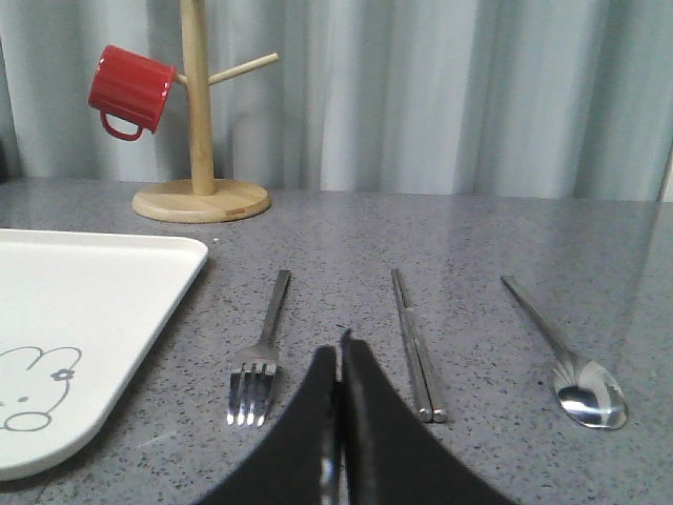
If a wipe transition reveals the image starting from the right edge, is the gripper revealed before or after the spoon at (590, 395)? after
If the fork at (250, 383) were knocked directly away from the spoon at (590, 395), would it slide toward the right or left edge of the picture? left
